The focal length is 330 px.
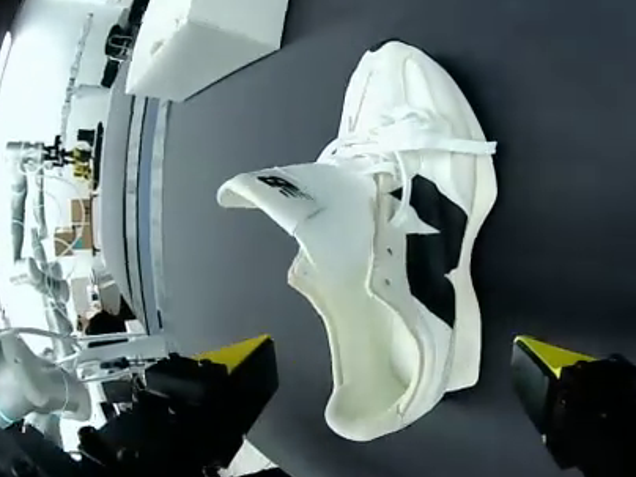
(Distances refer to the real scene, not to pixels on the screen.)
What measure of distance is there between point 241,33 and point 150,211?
67.5 centimetres

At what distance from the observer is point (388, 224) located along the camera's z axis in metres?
0.177

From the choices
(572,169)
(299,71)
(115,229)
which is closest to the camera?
(572,169)

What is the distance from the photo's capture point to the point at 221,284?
1.786ft

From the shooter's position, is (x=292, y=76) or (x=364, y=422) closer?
(x=364, y=422)

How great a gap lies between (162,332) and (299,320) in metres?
0.731

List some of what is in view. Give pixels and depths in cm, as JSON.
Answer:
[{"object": "shoe", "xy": [402, 309], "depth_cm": 17.3}]

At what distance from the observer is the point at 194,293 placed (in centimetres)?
65.2

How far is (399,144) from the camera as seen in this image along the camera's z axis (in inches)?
7.09

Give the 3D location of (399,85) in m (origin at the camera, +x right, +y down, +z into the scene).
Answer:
(0.051, -0.102, 0.200)

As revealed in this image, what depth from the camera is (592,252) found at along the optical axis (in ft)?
0.539

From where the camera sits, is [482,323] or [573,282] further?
[482,323]

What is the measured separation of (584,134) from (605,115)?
2.2 cm

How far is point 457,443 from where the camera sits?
0.254m

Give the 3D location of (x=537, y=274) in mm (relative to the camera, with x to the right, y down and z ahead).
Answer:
(153, 28, 196)

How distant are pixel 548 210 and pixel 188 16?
40.0cm

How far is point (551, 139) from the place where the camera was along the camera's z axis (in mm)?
178

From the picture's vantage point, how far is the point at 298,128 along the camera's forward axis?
36.5cm
